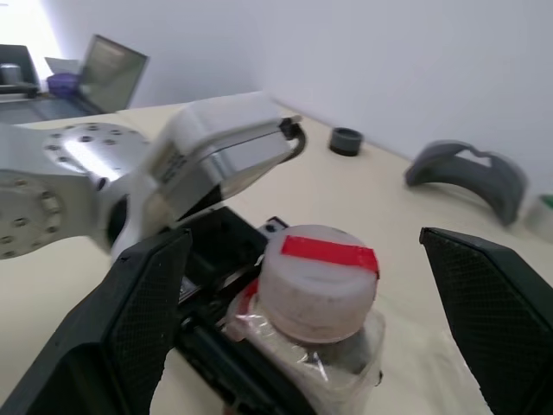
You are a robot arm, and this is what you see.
What's the distance to the spot at pixel x=212, y=181 from the camera position (millimeters)? Return JSON. -> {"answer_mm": 106}
Depth of the spot at pixel x=175, y=226 from the viewer (millimeters)? Return JSON. -> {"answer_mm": 141}
How far from the spot at pixel x=181, y=169 is the spot at pixel x=127, y=190 (millimeters)? Return JSON. -> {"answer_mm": 73}
